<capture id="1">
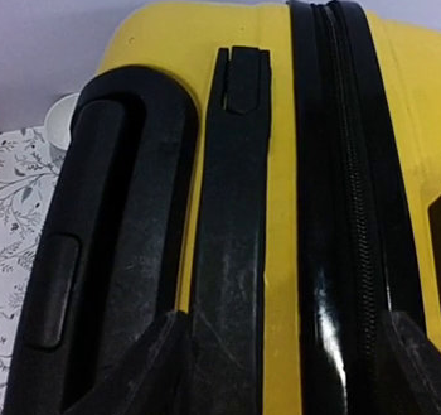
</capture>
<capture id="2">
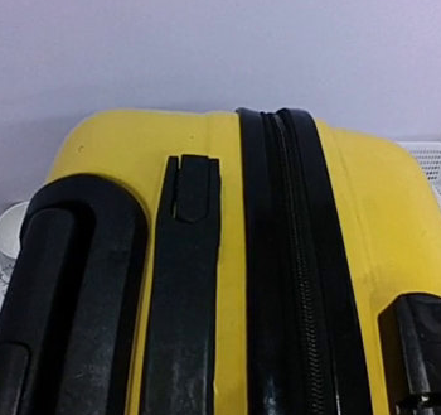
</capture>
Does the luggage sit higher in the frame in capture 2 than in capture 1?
no

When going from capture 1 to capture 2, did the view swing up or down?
up

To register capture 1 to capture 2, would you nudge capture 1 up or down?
down

